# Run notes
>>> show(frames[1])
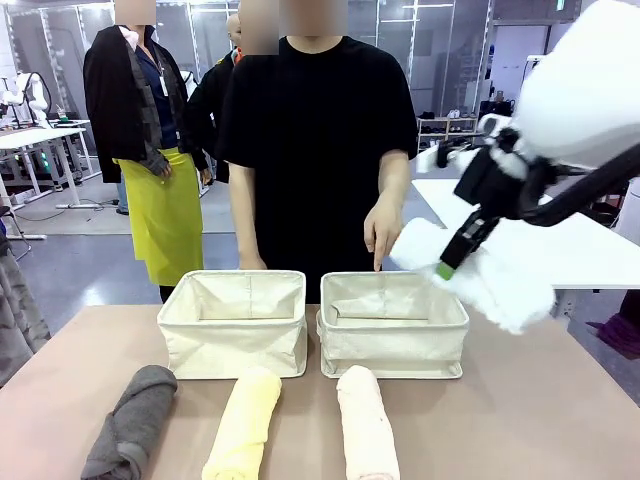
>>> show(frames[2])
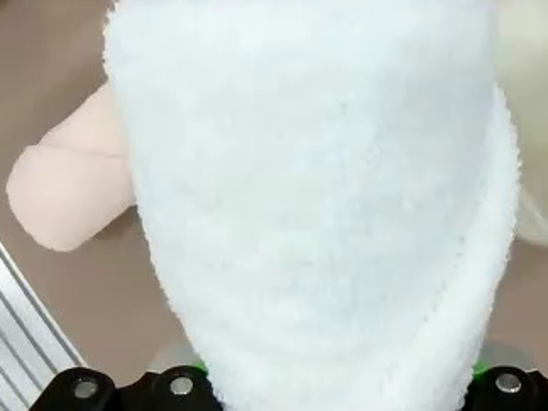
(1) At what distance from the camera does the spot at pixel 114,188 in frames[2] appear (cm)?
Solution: 38.5
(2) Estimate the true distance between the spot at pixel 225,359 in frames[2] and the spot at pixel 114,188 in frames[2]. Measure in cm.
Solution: 29.9
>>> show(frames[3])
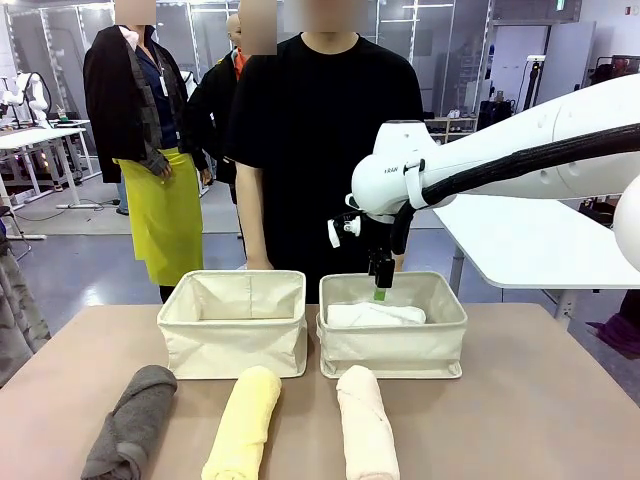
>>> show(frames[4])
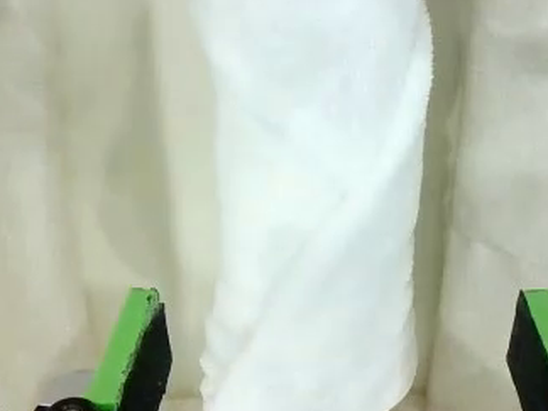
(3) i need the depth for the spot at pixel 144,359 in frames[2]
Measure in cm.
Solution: 45.5
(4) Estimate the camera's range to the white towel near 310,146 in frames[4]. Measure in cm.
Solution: 18.5
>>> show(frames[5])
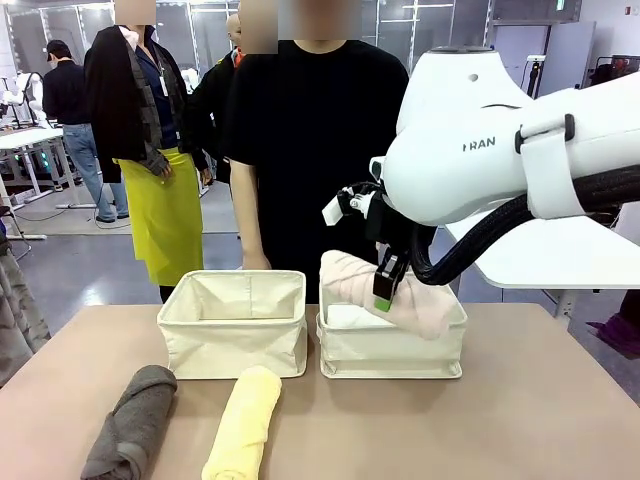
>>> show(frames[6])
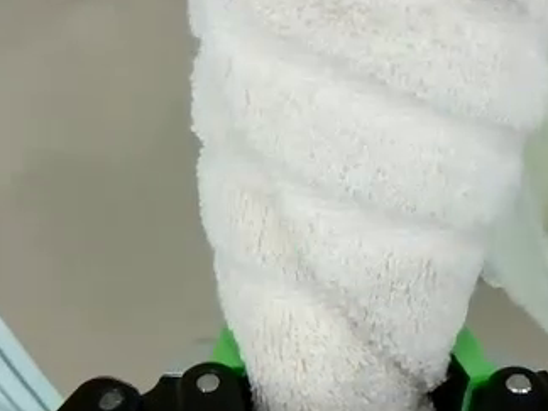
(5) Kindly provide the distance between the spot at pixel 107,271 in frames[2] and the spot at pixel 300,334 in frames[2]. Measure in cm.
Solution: 37.8
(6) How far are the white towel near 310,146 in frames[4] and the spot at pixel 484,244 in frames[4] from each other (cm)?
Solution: 11.7
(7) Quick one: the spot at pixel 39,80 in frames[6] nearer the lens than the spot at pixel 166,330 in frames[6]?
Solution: yes
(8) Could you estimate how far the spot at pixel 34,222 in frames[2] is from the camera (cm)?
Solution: 38.2
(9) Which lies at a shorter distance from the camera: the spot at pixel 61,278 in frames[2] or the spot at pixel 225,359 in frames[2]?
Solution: spot at pixel 225,359 in frames[2]
